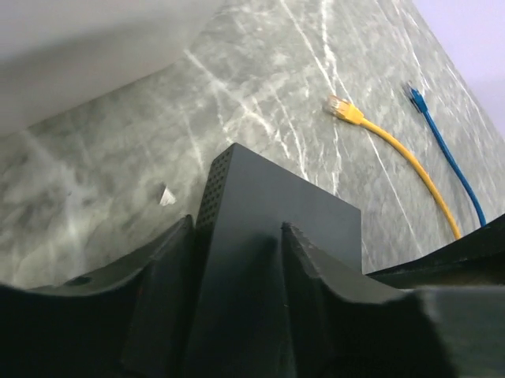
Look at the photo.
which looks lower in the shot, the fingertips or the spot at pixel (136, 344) In the shot, the spot at pixel (136, 344) appears lower than the fingertips.
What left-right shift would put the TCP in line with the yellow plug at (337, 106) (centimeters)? About 8 cm to the right.
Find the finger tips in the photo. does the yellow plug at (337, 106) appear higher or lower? The yellow plug at (337, 106) is higher in the photo.
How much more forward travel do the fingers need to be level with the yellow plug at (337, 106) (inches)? 6 in along the approach axis.
